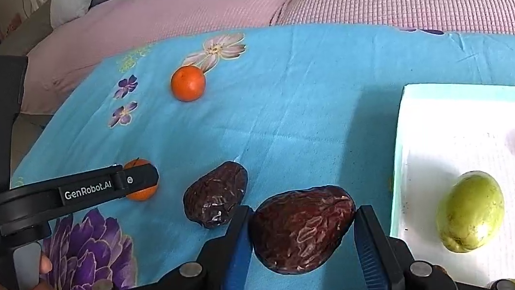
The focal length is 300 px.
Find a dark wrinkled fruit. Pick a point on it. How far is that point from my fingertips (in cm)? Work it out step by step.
Where the fingertips would meet: pixel (304, 219), depth ≈ 12.9 cm
Dark wrinkled fruit: pixel (296, 229), depth ≈ 9.7 cm
Ahead = object depth − fingertip depth = 9.7 − 12.9 = -3.2 cm
Right of the fingertips ≈ -0.3 cm
Down from the fingertips ≈ -0.5 cm
Straight-line distance = √(ahead² + right² + down²) = √((-3.2)² + (-0.3)² + (-0.5)²) = 3.3 cm
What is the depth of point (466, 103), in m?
0.196
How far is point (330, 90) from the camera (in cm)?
25.5
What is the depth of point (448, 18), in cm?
32.4
